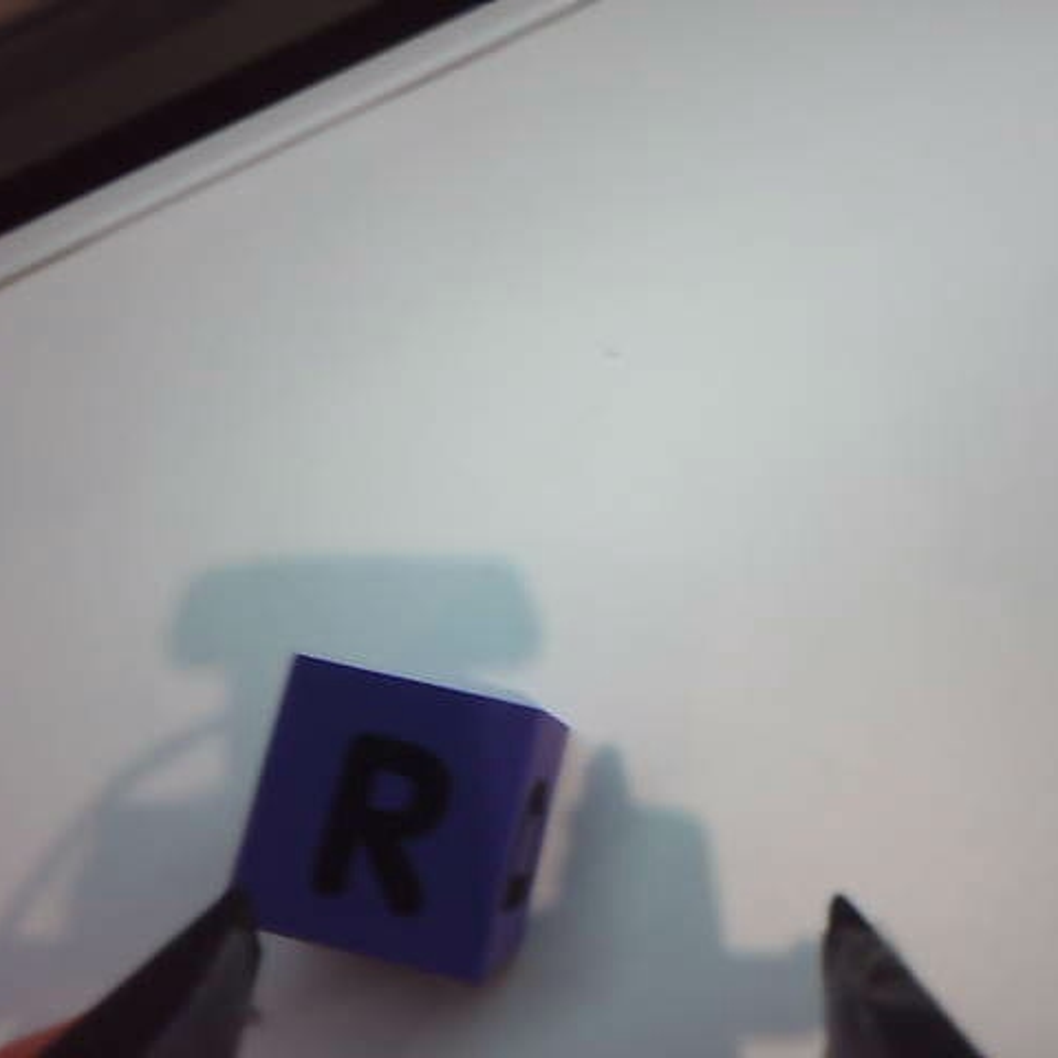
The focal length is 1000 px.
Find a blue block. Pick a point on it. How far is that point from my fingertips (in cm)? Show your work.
Where the fingertips would meet: at (533, 933), depth ≈ 9.5 cm
Blue block: at (395, 836), depth ≈ 18.5 cm
Forward = object depth - fingertip depth = 18.5 - 9.5 = 9.0 cm
Right of the fingertips ≈ -3.4 cm
Down from the fingertips ≈ 1.8 cm
Straight-line distance = sqrt(forward^2 + right^2 + down^2) = sqrt(9.0^2 + (-3.4)^2 + 1.8^2) = 9.8 cm
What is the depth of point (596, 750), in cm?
23.6
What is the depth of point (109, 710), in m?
0.244
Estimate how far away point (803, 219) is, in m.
0.267
